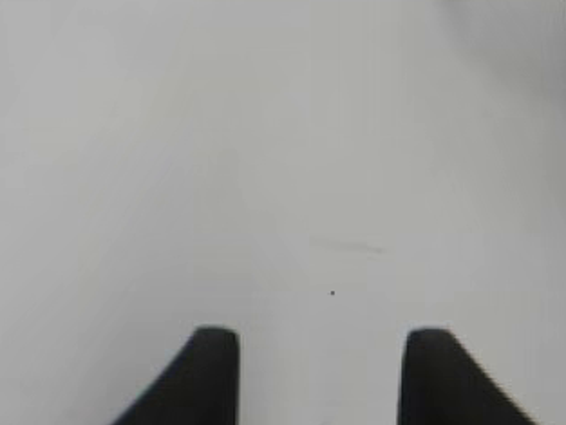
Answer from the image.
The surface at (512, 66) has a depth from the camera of 495 millimetres.
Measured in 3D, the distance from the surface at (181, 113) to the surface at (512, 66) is 188 millimetres.
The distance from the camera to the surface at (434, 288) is 403 millimetres.
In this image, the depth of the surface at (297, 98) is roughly 473 millimetres.
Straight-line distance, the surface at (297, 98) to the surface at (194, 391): 385 millimetres.
